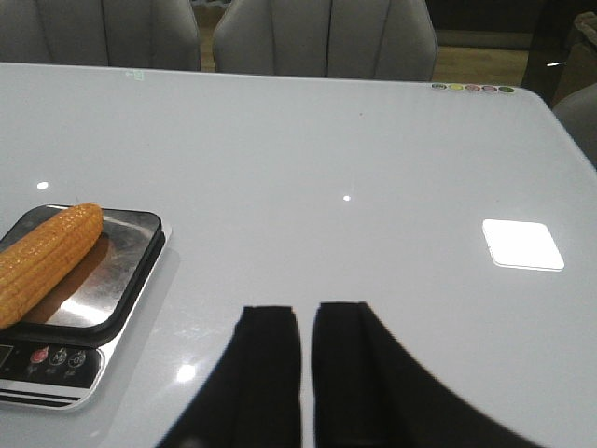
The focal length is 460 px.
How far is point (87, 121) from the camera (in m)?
0.68
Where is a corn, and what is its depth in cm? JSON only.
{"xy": [34, 265], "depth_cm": 35.0}
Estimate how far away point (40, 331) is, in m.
0.35
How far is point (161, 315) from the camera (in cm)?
39.9
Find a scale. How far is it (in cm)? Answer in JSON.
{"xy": [57, 354], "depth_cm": 34.3}
